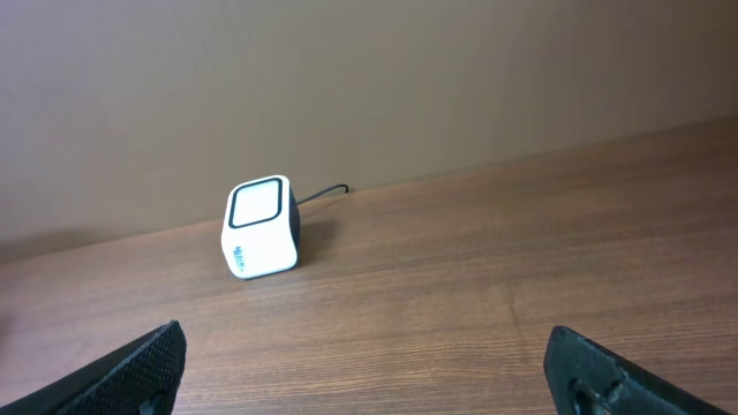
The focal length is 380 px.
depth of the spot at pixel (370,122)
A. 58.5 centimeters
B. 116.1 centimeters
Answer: A
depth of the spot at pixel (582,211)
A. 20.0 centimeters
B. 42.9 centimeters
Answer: B
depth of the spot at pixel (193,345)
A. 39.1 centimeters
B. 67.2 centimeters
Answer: A
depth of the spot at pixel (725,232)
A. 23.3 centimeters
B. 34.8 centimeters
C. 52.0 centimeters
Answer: B
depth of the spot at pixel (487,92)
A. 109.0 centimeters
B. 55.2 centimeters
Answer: B
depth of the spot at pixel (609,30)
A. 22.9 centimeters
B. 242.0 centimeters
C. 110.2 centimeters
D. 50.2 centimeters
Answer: D
